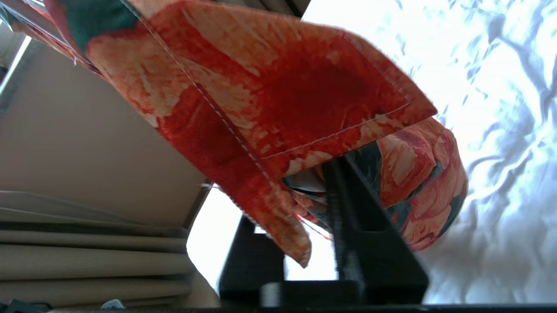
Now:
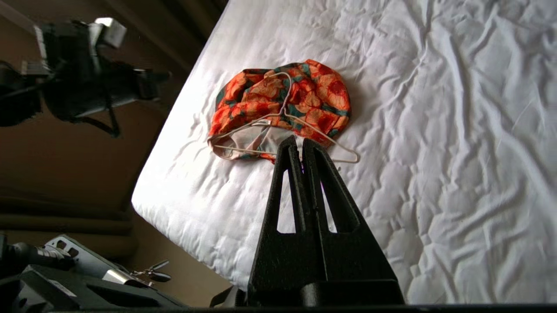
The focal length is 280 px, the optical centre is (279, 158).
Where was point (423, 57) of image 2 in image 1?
[543, 135]
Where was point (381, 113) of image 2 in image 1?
[472, 206]
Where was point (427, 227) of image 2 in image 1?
out of view
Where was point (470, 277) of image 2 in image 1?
out of view
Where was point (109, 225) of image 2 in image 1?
[173, 244]
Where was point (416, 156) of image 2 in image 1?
[524, 280]
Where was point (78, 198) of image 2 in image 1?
[148, 217]
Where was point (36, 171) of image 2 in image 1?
[115, 193]
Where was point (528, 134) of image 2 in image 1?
out of view
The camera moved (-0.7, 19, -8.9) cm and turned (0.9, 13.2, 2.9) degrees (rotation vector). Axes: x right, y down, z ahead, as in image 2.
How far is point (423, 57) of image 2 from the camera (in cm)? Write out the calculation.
Same point in image 1: (543, 135)
Lens distortion: small
Without the rotation = (543, 135) rotated by (-0.9, -13.2, -2.9) degrees = (440, 133)
Shift in y = 133 - 57 = 76 px
Pixels from centre = 133 - 158 = -25 px
Depth = (focal length * move down - pixels from centre * move ahead) / shift = (280 * 19 - (-25) * (-8.9)) / 76 = (5320 - 222.5) / 76 = 5097.5 / 76 = 67.1 cm
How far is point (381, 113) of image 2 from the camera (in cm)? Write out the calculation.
Same point in image 1: (472, 206)
Lens distortion: small
Without the rotation = (472, 206) rotated by (-0.9, -13.2, -2.9) degrees = (391, 197)
Shift in y = 197 - 113 = 84 px
Pixels from centre = 197 - 158 = 39 px
Depth = (focal length * move down - pixels from centre * move ahead) / shift = (280 * 19 - 39 * (-8.9)) / 84 = (5320 - (-347.1)) / 84 = 5667.1 / 84 = 67.5 cm
